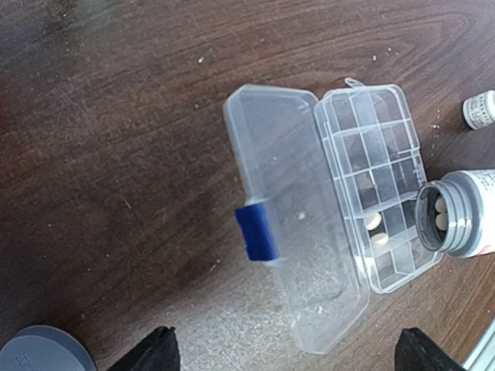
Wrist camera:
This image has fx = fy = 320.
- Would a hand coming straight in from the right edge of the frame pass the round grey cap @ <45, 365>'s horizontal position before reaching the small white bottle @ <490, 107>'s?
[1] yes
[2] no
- [2]
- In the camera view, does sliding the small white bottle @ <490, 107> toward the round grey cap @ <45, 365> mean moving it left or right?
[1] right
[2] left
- [2]
